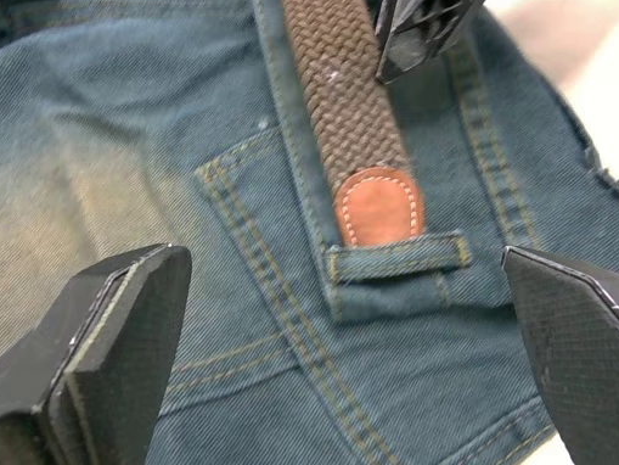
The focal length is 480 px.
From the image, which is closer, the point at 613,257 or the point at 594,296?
the point at 594,296

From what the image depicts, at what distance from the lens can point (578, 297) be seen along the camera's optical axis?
0.075m

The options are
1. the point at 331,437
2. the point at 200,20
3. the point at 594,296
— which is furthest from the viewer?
the point at 200,20

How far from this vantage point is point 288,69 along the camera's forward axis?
0.567ft

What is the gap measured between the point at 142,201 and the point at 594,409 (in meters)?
0.139

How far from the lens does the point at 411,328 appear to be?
14.4 cm

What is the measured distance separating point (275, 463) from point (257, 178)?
0.289 feet

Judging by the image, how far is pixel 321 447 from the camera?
13.3 cm

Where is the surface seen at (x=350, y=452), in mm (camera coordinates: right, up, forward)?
(11, -61, 131)

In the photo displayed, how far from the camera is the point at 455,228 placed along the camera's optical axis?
6.15 inches

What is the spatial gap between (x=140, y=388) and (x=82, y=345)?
1.5cm

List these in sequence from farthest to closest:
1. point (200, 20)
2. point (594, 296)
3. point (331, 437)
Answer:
point (200, 20) > point (331, 437) > point (594, 296)

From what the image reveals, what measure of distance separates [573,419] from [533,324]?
0.084 ft

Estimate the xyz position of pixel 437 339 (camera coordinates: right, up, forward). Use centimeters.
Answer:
(3.8, -3.2, 14.1)

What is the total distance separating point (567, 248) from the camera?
0.150 m

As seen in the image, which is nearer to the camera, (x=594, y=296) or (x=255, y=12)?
(x=594, y=296)

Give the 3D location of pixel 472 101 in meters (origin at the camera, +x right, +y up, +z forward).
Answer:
(0.060, 0.048, 0.176)

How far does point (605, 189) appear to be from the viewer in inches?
6.32

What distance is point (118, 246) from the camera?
15.6cm

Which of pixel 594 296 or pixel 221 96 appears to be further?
pixel 221 96

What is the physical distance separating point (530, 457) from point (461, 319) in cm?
4.2

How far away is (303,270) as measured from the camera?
151 millimetres

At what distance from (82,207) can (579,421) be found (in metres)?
0.151
